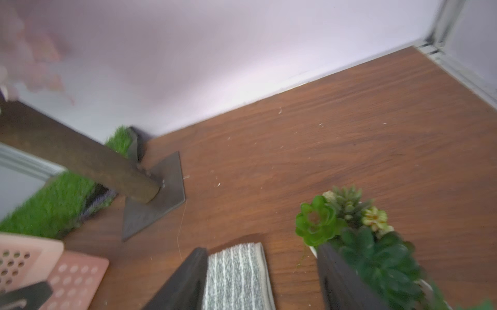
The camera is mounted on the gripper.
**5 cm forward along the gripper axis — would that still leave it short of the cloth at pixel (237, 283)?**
yes

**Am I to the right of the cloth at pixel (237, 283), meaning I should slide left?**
yes

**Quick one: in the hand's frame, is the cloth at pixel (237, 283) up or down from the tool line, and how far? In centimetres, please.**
The TCP, moving up or down in the tool frame to center on the cloth at pixel (237, 283), needs to go 16.1 cm down.

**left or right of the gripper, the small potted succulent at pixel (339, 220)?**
With the gripper as reference, the small potted succulent at pixel (339, 220) sits to the right.

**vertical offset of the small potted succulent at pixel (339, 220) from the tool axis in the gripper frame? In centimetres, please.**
For the arm to point straight at the small potted succulent at pixel (339, 220), its up/down shift in the gripper frame is 4.8 cm down.

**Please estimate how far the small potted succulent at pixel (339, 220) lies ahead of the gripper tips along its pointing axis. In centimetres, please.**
Moving straight along its axis, the tool tip reaches the level of the small potted succulent at pixel (339, 220) after 7.2 cm.

